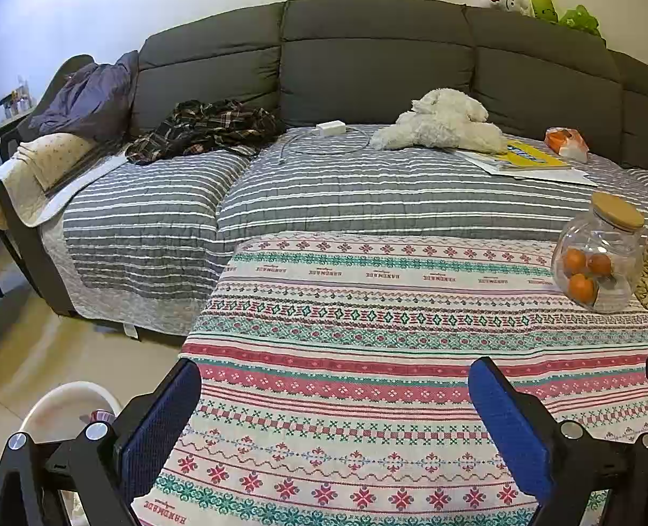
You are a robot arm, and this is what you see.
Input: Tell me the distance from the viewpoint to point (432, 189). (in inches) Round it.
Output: 19 inches
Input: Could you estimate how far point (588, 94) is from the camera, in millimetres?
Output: 690 millimetres
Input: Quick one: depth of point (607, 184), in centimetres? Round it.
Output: 50 centimetres
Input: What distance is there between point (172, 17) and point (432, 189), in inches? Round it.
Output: 48 inches
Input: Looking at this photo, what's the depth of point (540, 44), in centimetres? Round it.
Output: 71 centimetres
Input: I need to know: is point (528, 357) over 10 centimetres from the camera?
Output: yes
